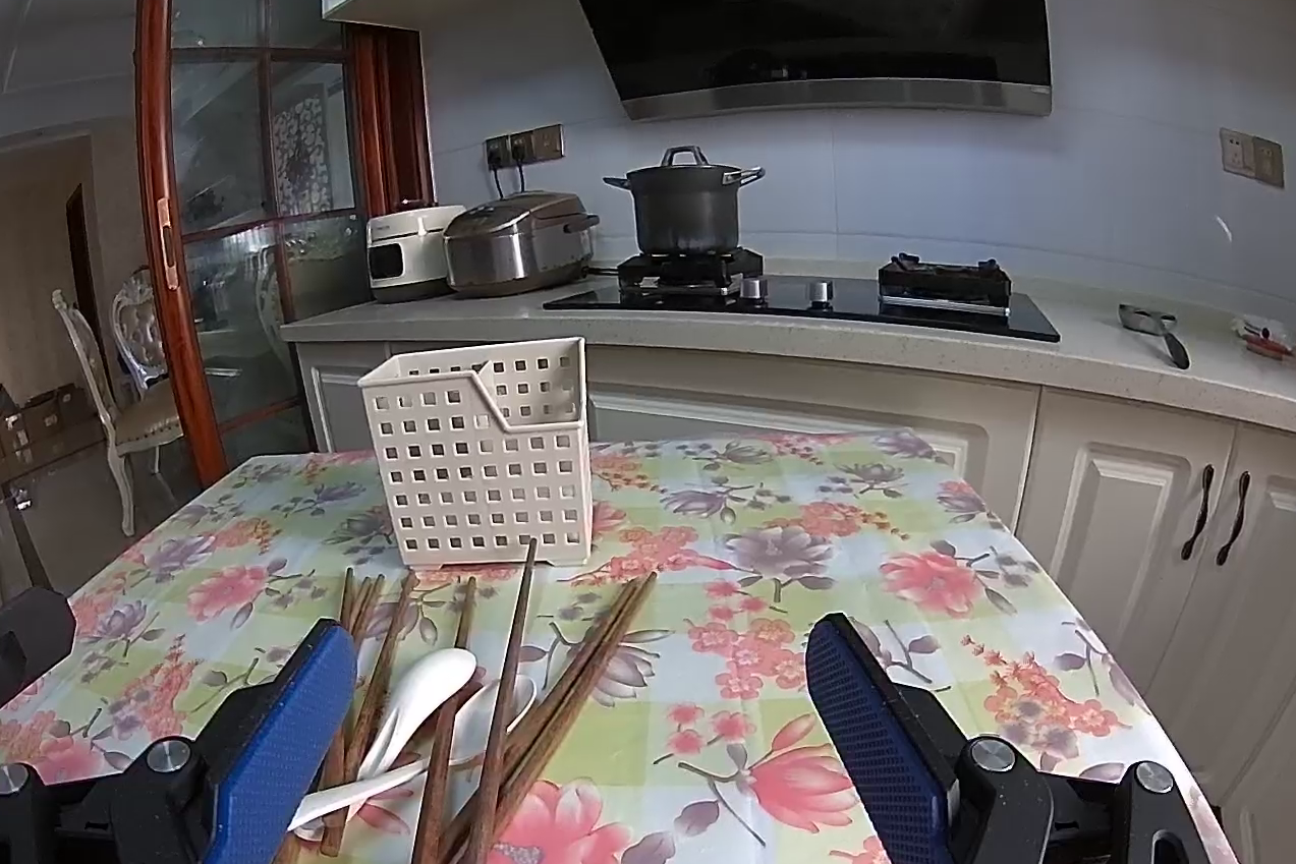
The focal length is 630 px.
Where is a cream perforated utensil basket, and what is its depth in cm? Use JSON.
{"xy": [483, 462], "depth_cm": 41.8}
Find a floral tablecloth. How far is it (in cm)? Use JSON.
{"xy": [831, 584], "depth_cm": 39.2}
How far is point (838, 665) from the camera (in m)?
0.099
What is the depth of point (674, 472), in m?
0.587
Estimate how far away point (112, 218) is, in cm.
355.5
